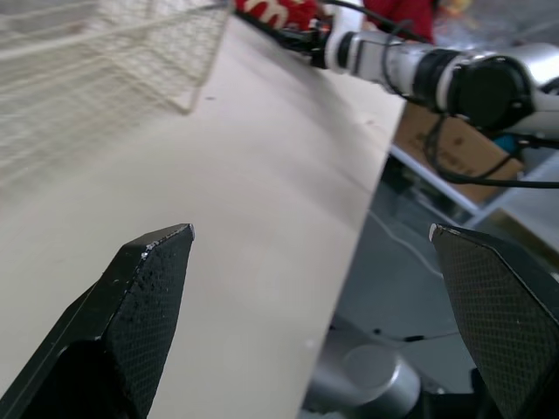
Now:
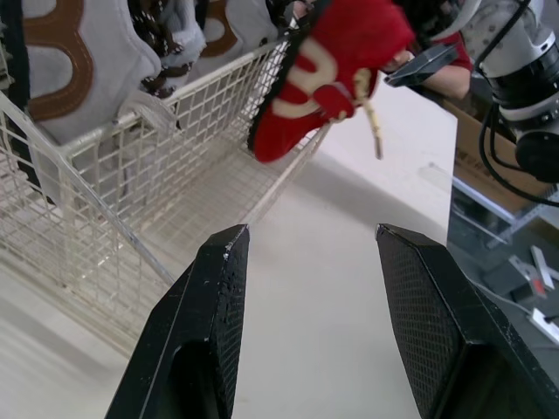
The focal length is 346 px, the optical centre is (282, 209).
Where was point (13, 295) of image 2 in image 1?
out of view
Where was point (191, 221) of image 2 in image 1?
[11, 135]
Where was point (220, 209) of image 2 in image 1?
[62, 128]
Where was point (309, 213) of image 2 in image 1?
[193, 147]
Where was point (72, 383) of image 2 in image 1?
out of view
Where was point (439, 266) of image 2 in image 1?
on the gripper
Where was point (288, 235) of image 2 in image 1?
[155, 167]
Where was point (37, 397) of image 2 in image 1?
out of view
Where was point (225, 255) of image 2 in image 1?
on the gripper
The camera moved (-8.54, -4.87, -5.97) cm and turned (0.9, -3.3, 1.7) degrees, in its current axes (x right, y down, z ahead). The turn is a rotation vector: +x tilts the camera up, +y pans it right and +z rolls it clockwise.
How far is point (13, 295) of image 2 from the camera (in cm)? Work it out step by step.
In image 1: out of view, so can't triangulate
Estimated depth ~ 20.3 cm
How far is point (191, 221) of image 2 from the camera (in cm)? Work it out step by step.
In image 1: (11, 135)
Lens distortion: too large to triangulate
Estimated depth ~ 28.6 cm
